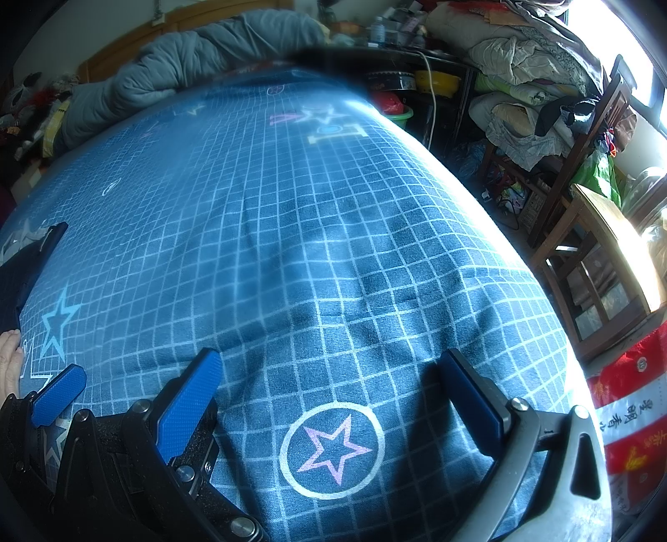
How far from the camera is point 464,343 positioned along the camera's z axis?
11.0 cm

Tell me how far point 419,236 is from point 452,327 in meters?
0.060

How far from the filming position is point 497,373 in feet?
0.321

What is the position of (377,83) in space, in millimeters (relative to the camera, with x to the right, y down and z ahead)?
(189, -823, 840)

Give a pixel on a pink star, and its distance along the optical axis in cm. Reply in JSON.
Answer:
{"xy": [332, 449], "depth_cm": 8.6}

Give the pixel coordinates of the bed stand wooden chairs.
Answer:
(603, 228)

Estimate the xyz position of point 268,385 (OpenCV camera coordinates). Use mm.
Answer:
(-28, 46, 102)

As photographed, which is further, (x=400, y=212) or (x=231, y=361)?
(x=400, y=212)

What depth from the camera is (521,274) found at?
0.445 feet

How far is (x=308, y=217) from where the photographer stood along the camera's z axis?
0.167 m

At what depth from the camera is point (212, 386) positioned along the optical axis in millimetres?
93

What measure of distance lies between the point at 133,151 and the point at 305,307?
0.437 meters

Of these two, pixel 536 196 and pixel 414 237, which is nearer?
pixel 414 237

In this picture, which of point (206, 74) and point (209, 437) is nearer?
point (209, 437)

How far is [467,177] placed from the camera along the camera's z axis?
1001mm

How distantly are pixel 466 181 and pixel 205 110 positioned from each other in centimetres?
107.7

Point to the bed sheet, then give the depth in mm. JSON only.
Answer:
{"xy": [334, 217], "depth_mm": 166}

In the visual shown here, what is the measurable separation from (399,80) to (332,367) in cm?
117.6

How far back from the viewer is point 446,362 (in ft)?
0.323

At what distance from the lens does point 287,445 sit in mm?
87
